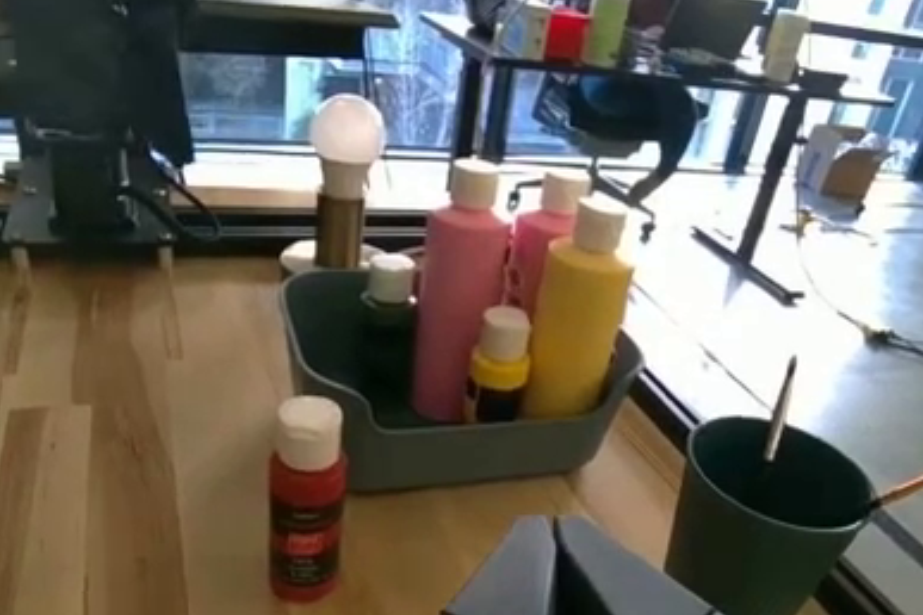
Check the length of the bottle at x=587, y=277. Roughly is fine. 13 centimeters
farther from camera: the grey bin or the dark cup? The grey bin
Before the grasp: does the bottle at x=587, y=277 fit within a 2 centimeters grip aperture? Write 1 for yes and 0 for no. 0
